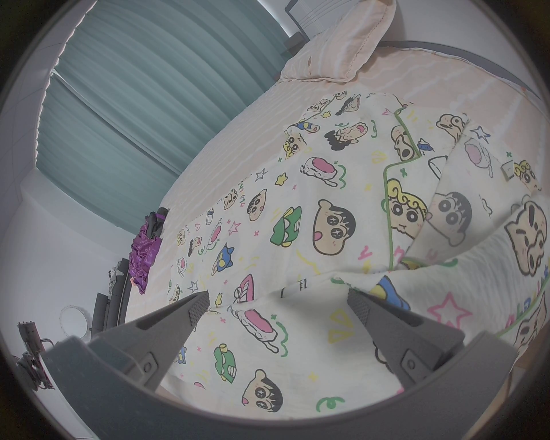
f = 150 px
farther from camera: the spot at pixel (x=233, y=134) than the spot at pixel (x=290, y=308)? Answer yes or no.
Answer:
Yes
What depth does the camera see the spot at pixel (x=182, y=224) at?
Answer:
Somewhere near 435 mm.
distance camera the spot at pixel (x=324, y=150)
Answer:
Somewhere near 179 mm.
